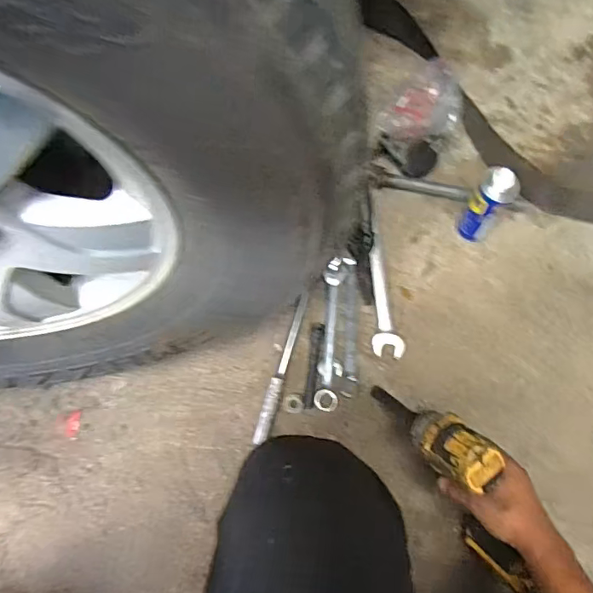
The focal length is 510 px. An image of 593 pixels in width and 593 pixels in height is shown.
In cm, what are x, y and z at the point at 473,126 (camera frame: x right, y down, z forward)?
(31.2, -29.3, 88.0)

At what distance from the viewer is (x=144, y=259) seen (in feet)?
1.56

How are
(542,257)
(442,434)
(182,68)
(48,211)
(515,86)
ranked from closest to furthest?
(182,68) < (48,211) < (442,434) < (542,257) < (515,86)

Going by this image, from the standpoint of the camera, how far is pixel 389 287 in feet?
2.64

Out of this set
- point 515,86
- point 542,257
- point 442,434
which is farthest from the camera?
point 515,86

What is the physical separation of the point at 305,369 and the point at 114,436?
11.58 inches

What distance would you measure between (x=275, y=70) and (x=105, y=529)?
0.68 meters

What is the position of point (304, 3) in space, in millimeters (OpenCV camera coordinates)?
(5, -135, 244)

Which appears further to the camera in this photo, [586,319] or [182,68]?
[586,319]

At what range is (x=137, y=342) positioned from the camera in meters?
0.61

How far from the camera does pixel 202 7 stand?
0.725ft

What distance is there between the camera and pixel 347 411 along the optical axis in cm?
74.0

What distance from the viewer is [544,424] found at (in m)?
0.72

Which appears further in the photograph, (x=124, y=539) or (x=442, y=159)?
(x=442, y=159)

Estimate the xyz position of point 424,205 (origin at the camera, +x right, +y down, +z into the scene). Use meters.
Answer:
(0.215, -0.146, 0.829)

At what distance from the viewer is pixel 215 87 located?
0.827ft

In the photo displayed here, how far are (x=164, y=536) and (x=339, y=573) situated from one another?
0.40 metres

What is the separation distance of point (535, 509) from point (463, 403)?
0.849 feet

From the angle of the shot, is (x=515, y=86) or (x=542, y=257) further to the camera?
(x=515, y=86)

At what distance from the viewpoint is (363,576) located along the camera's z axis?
39.5 cm

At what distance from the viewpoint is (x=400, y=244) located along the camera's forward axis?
32.16 inches

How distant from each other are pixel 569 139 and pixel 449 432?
1.999 feet

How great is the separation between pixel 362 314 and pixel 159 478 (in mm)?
382
